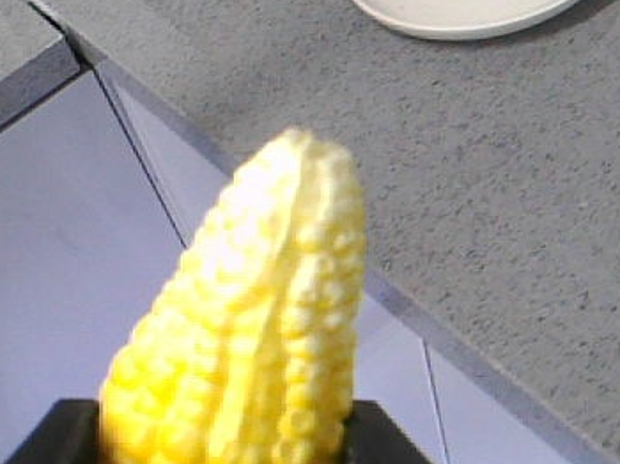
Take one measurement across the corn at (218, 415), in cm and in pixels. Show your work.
Real size ≈ 2.9 cm
Edge pixels: (101, 408), (341, 423)
Size in pixels = √((341 − 101)² + (423 − 408)²) = 240 px
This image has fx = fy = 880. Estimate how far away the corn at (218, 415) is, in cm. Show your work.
Depth = focal length × real size ÷ size in pixels = 880 × 2.9 ÷ 240 = 10.6 cm
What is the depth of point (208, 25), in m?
0.694
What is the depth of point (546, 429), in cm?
43.7
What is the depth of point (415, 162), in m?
0.544
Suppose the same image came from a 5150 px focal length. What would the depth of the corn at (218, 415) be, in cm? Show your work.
Depth = focal length × real size ÷ size in pixels = 5150 × 2.9 ÷ 240 = 62.2 cm
